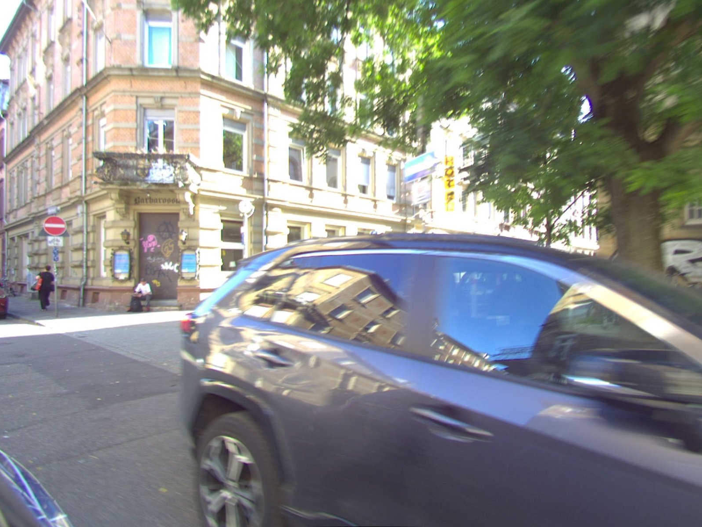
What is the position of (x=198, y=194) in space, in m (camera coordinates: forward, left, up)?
(16.06, 5.48, 2.44)

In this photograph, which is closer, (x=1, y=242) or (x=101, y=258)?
(x=101, y=258)

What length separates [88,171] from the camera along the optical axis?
17.4 meters

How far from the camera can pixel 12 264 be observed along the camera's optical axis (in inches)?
1134

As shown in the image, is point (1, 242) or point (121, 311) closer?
point (121, 311)

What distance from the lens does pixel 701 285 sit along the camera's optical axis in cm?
119

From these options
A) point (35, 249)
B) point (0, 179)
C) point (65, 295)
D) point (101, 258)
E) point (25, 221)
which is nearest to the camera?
point (101, 258)

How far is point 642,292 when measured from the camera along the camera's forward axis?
184 cm

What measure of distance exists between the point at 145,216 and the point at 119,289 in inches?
106

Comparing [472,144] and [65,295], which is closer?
[472,144]

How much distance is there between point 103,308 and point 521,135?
1625 centimetres

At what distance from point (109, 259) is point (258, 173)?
6207 mm

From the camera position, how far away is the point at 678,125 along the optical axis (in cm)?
506

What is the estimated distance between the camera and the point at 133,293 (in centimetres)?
1554

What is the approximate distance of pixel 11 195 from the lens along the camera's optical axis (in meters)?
28.7

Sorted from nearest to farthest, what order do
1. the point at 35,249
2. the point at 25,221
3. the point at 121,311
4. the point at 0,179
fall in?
the point at 121,311, the point at 35,249, the point at 25,221, the point at 0,179

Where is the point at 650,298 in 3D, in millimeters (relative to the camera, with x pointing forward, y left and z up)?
(1840, -1295, -147)

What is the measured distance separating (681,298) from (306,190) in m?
18.3

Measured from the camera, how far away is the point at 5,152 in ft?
96.1

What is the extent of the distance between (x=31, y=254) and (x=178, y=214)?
13.9m

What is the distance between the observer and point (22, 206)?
2589 cm

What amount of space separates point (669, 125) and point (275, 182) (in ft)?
48.9

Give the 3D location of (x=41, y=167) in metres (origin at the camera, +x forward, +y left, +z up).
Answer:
(22.53, 15.43, 4.67)
